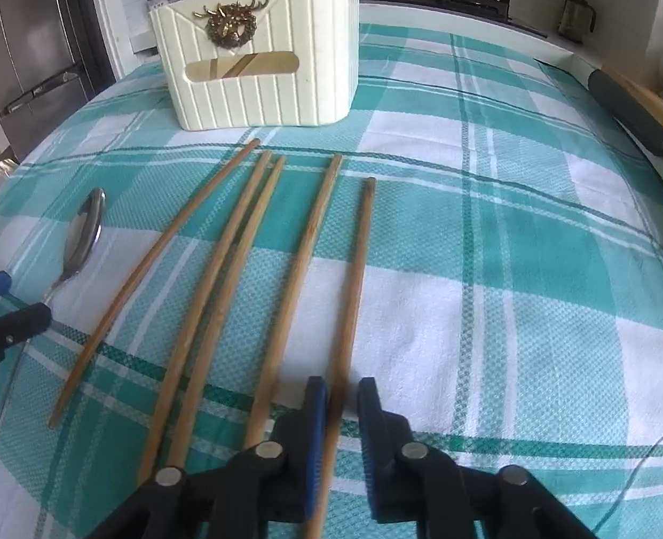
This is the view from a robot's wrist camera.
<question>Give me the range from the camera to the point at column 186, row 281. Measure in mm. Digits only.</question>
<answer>160</answer>
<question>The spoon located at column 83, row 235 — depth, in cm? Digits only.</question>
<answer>17</answer>
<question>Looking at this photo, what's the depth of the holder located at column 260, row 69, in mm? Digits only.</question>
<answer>213</answer>
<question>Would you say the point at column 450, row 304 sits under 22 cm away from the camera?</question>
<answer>Yes</answer>
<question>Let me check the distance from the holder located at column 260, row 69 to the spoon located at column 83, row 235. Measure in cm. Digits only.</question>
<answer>17</answer>
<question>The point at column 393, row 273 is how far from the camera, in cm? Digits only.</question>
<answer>16</answer>
